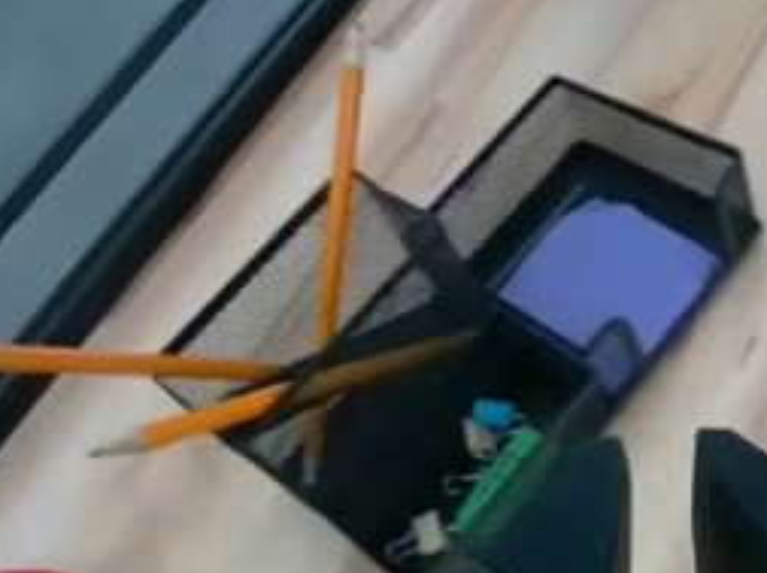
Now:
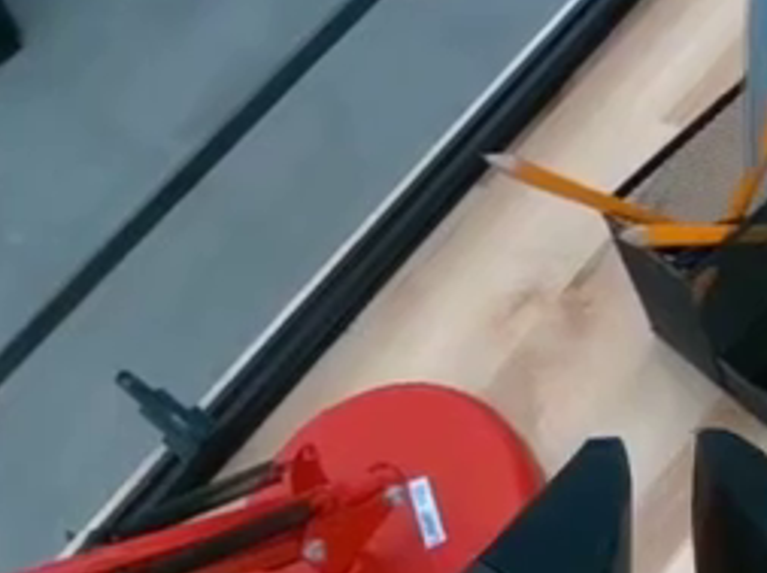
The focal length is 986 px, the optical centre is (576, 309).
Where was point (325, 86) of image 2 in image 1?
[102, 159]
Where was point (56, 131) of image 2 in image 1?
out of view
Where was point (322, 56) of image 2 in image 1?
[97, 127]
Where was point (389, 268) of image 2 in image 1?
[6, 424]
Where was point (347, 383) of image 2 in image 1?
out of view
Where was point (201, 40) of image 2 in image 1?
out of view
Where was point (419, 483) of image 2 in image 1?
out of view
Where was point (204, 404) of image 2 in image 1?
out of view
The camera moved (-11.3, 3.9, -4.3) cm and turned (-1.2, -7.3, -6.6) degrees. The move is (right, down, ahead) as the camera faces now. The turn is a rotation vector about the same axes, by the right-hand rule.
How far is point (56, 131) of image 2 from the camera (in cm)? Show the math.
Match in image 1: out of view, so can't triangulate
Depth ≈ 224.6 cm
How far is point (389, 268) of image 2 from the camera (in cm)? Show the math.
Match in image 1: (6, 424)
Lens distortion: small
Without the rotation = (6, 424) rotated by (1.2, 7.3, 6.6) degrees = (156, 342)
Shift in x = 156 − 389 = -233 px
Pixels from centre = 156 − 576 = -420 px
Depth = (focal length × move right − pixels from centre × move ahead) / shift = (986 × (-11.3) − (-420) × (-4.3)) / (-233) = (-11141.8 − 1806) / (-233) = -12947.8 / (-233) = 55.6 cm
